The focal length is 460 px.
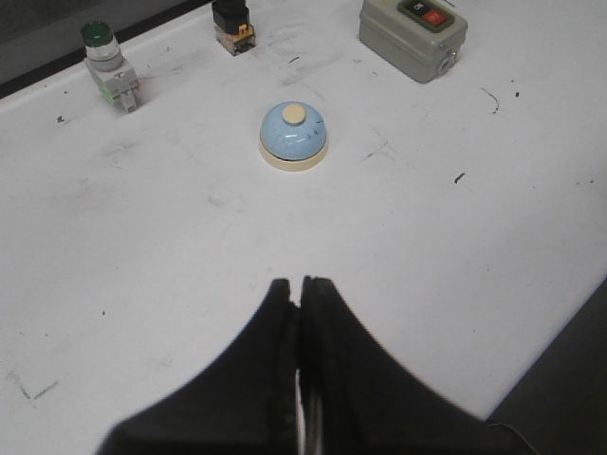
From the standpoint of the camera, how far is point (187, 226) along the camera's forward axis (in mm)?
384

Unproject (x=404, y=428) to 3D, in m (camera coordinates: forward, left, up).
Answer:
(0.059, -0.013, -0.028)

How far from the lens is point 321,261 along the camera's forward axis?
37.1cm

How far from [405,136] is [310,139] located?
0.338 feet

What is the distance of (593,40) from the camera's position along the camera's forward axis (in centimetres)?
53.1

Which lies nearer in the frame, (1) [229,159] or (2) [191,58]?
(1) [229,159]

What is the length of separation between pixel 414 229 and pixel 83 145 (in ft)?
1.00

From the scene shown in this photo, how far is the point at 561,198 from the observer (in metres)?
0.41

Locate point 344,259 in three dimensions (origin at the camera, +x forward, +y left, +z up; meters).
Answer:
(0.373, -0.033, -0.042)

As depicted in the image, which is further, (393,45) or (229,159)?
(393,45)

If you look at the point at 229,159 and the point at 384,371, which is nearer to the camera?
the point at 384,371

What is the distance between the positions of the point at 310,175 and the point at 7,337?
26.1 centimetres

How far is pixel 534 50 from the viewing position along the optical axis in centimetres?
51.7

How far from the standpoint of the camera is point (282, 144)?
398 mm

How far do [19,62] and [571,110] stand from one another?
0.54 metres

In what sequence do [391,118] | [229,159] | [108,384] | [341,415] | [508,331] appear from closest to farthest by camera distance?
[341,415]
[108,384]
[508,331]
[229,159]
[391,118]

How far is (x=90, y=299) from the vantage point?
348mm

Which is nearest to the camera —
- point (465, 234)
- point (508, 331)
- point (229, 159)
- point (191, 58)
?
point (508, 331)

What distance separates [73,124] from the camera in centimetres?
43.6

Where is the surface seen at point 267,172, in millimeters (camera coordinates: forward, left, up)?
(416, 33, 31)

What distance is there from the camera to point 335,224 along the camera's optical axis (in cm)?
39.0

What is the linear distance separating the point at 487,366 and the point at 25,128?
440 mm

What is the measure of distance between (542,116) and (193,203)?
349 mm
